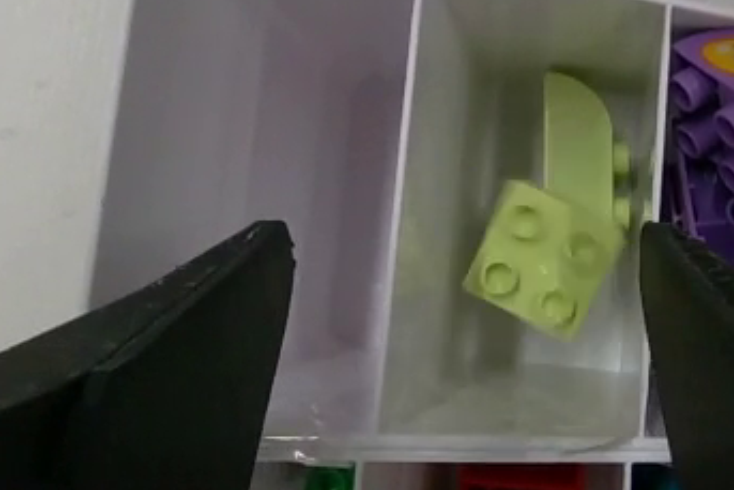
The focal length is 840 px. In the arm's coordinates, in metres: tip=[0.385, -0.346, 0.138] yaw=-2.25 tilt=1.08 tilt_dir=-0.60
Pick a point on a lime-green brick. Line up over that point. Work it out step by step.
Lime-green brick: pixel (542, 257)
Going straight down, the gripper lands at: (512, 261)
Offset right in the image ≈ 0.008 m
Offset up in the image ≈ 0.001 m
Image right, in the arm's axes = (cos(yaw), sin(yaw)) = (cos(-2.25), sin(-2.25)) = (-0.628, -0.778)
Image up, in the arm's axes = (-sin(yaw), cos(yaw)) = (0.778, -0.628)
Move = offset right × image right + offset up × image up = 0.008 × (-0.628, -0.778) + 0.001 × (0.778, -0.628) = (-0.004, -0.007) m
Goal = tip + move = (0.385, -0.346) + (-0.004, -0.007) = (0.381, -0.353) m
Length of the move = √((-0.004)² + (-0.007)²) = 0.008 m
Lined up before the move (within 0.02 m)? 0.008 < 0.02, so yes
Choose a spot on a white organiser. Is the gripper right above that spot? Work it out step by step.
White organiser: pixel (411, 180)
Going straight down, the gripper lands at: (512, 261)
Offset right in the image ≈ -0.012 m
Offset up in the image ≈ 0.013 m
Image right, in the arm's axes = (cos(yaw), sin(yaw)) = (cos(-2.25), sin(-2.25)) = (-0.628, -0.778)
Image up, in the arm's axes = (-sin(yaw), cos(yaw)) = (0.778, -0.628)
Move = offset right × image right + offset up × image up = -0.012 × (-0.628, -0.778) + 0.013 × (0.778, -0.628) = (0.018, 0.001) m
Goal = tip + move = (0.385, -0.346) + (0.018, 0.001) = (0.403, -0.345) m
Length of the move = √(0.018² + 0.001²) = 0.018 m
Lined up (within 0.02 m)? 0.018 < 0.02, so yes
